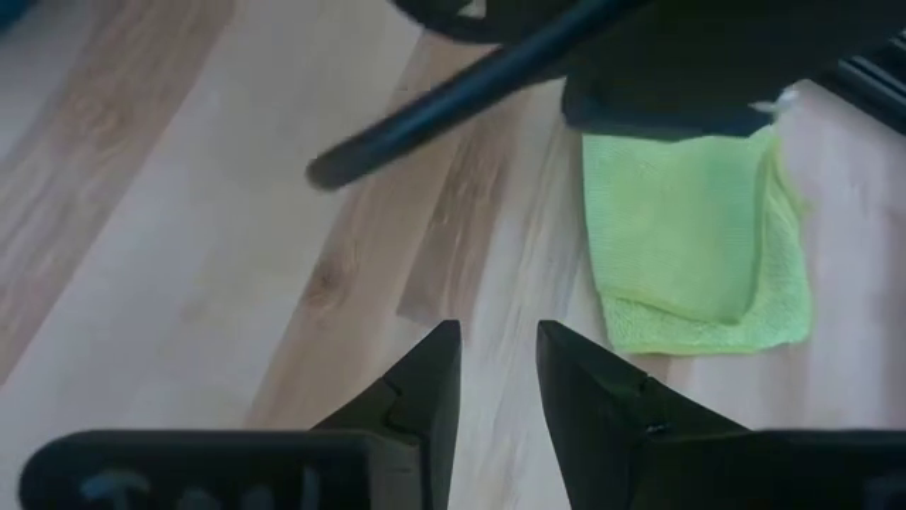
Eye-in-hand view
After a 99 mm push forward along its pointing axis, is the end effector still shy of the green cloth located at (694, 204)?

Yes.

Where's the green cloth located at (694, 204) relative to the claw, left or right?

The green cloth located at (694, 204)? right.

